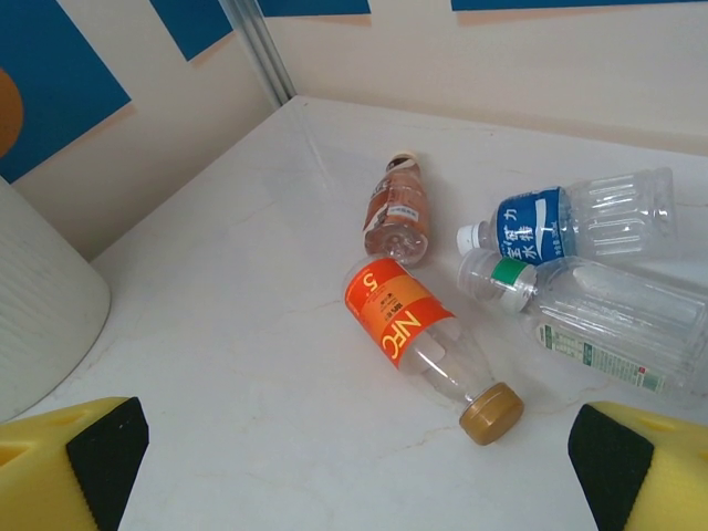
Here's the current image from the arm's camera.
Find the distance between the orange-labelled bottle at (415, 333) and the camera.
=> 29.7 cm
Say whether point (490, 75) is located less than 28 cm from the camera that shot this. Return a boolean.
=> false
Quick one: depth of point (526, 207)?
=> 33.5 cm
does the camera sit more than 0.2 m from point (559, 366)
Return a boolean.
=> true
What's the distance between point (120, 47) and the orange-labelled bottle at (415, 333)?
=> 60.7 cm
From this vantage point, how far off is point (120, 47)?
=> 61.4 cm
